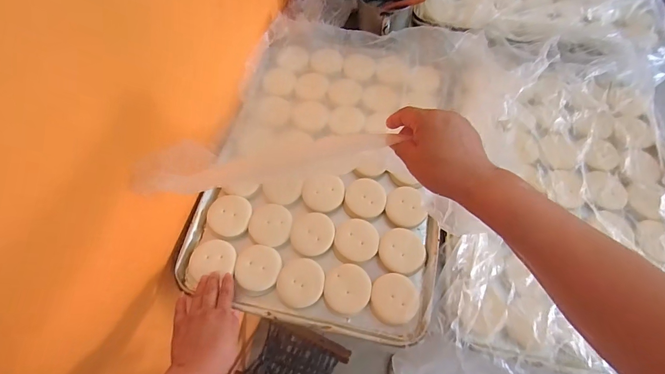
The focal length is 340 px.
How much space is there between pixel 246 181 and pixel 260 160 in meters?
0.047

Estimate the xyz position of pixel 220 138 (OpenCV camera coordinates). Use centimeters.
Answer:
(-18.9, -8.3, 57.0)

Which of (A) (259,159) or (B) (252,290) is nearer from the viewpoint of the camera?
(B) (252,290)

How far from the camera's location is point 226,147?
61.6cm

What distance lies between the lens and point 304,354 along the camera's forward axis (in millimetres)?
935

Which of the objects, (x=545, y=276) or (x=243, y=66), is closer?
(x=545, y=276)

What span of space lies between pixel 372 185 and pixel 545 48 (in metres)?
0.442

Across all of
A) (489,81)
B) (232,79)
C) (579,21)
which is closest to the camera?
(232,79)

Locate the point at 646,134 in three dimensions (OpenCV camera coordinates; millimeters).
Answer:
(568, -96, 611)

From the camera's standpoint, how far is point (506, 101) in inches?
24.51

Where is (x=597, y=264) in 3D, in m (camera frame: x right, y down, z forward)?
(0.193, 0.056, 0.247)

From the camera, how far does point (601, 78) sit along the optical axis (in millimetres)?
662

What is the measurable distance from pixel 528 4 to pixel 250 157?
72.7 centimetres

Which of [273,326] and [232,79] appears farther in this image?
[273,326]

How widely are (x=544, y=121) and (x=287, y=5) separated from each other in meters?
0.582

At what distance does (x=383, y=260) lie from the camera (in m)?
0.547

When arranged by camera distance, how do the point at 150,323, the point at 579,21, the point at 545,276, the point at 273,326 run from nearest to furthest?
the point at 545,276, the point at 150,323, the point at 579,21, the point at 273,326

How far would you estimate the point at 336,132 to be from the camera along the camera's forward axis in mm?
640

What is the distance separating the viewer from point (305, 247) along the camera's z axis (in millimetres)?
549

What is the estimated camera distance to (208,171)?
530mm

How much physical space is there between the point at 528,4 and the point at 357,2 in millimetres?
399

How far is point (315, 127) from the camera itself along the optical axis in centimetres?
64.7

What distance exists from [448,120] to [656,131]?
0.559 meters
